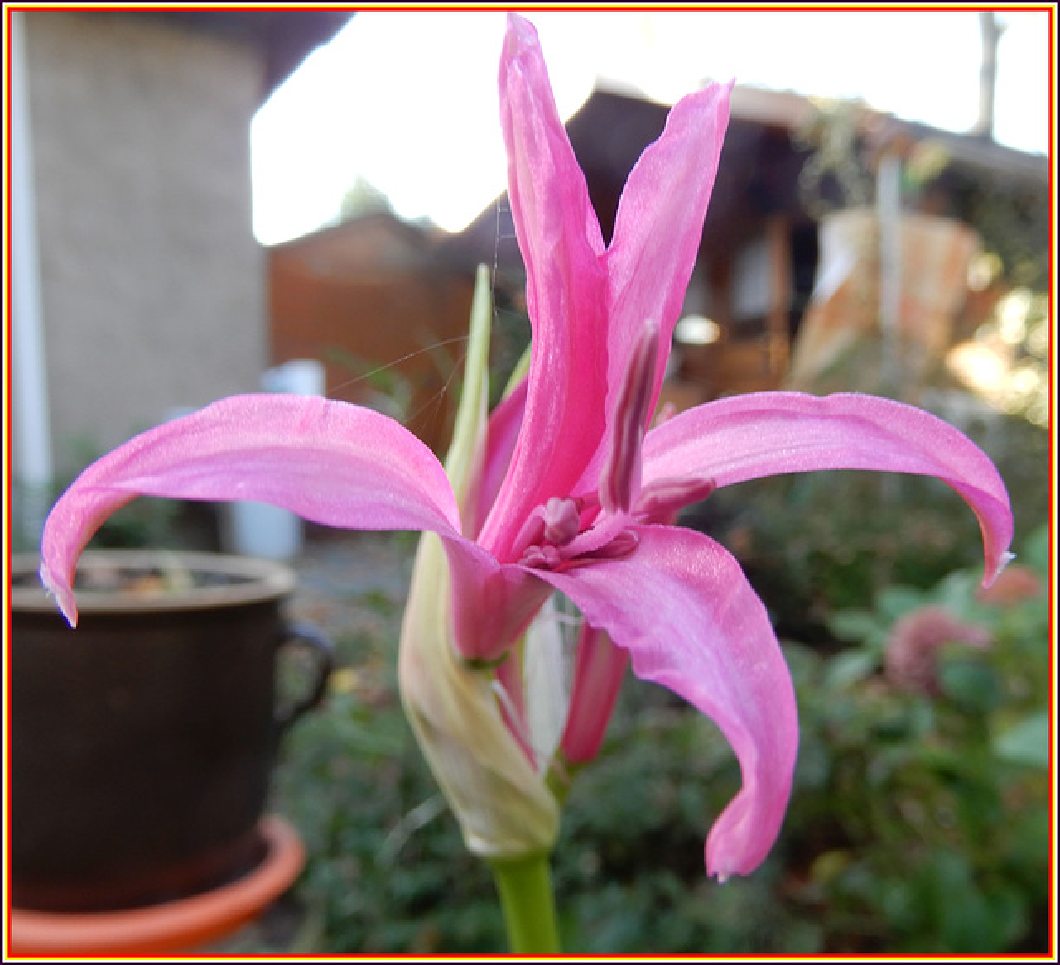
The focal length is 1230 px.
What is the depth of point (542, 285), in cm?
9.6
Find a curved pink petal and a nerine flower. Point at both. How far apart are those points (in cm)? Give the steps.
Curved pink petal: pixel (550, 293), depth ≈ 9.5 cm
Nerine flower: pixel (558, 492), depth ≈ 10.1 cm
Offset across the image ≈ 1.5 cm
Depth offset = 10.1 − 9.5 = 0.6 cm
Total distance = √(offset across the image² + depth offset²) = √(1.5² + 0.6²) = 1.6 cm
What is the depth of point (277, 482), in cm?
9.2
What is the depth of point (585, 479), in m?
0.101
